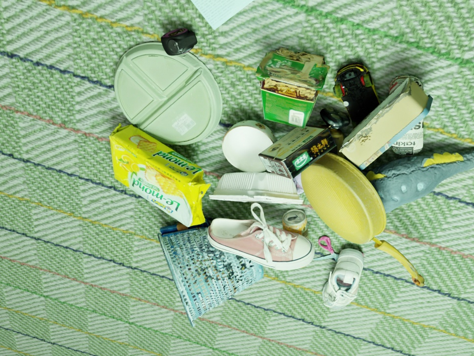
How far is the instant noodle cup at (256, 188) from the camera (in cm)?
95.6
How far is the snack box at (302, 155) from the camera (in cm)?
84.8
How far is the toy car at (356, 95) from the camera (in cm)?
85.2
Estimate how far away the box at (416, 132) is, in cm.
84.9
